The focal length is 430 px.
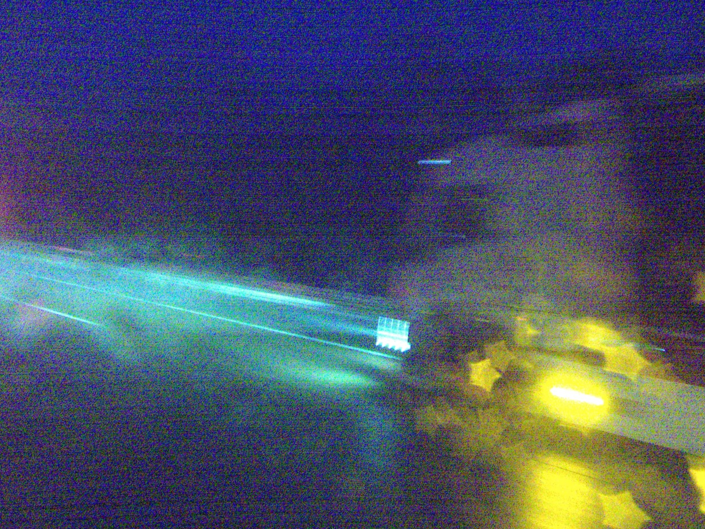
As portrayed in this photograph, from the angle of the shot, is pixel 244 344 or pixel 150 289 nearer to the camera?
pixel 244 344

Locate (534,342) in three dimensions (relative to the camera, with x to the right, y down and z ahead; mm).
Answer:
(2281, 947, 5595)

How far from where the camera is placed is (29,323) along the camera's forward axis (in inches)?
290

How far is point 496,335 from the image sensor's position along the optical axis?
548cm

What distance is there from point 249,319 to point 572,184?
30.8 ft

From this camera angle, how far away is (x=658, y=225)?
4864 millimetres

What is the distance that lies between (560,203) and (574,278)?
88 centimetres

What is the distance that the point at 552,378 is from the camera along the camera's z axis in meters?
5.16

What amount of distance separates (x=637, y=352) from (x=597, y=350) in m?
0.37

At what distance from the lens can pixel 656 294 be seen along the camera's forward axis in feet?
15.8

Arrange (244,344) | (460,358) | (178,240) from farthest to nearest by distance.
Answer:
(178,240) > (244,344) > (460,358)

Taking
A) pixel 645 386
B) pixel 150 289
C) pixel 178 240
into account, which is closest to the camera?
pixel 645 386

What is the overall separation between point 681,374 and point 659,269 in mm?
1097

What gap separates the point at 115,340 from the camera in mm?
7077

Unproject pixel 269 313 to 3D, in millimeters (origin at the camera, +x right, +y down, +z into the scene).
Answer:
(-2988, 1676, 15345)

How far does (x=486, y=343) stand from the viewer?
554cm

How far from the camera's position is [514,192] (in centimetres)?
562

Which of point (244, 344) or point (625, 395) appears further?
point (244, 344)

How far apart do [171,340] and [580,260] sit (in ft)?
22.0

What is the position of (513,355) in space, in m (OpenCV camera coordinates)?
(1.94, 1.06, 5.35)

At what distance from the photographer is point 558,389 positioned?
508cm

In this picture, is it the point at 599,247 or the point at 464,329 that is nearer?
the point at 599,247

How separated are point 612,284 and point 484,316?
143 centimetres
